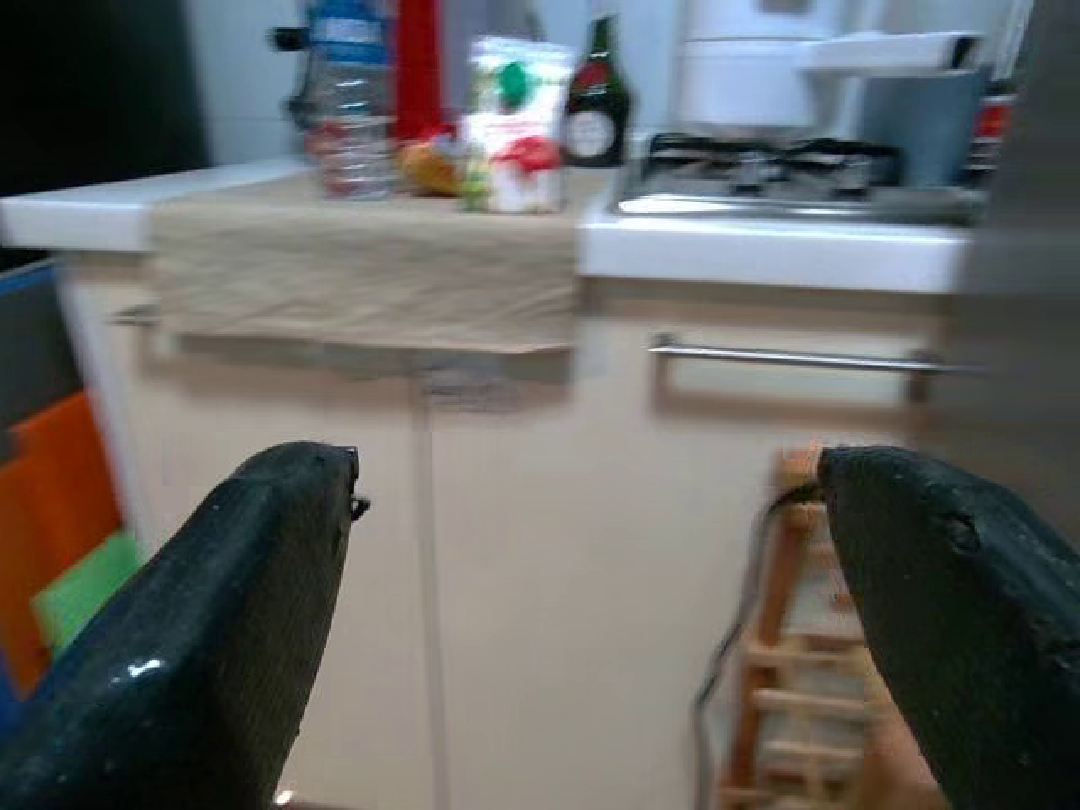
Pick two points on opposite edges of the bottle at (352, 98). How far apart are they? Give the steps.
True span ≈ 5.7 cm
Edge pixels: (316, 100), (390, 97)
Span in the image = √((390 − 316)² + (100 − 97)²) = 74 px
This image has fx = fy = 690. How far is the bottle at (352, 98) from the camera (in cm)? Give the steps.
Depth = focal length × true span / span in the image = 690 × 5.7 / 74 = 53.1 cm
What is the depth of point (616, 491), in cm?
55.7
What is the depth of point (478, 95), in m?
0.483
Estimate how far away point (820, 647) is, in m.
0.565
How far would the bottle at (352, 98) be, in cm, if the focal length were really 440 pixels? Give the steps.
Depth = focal length × true span / span in the image = 440 × 5.7 / 74 = 33.9 cm
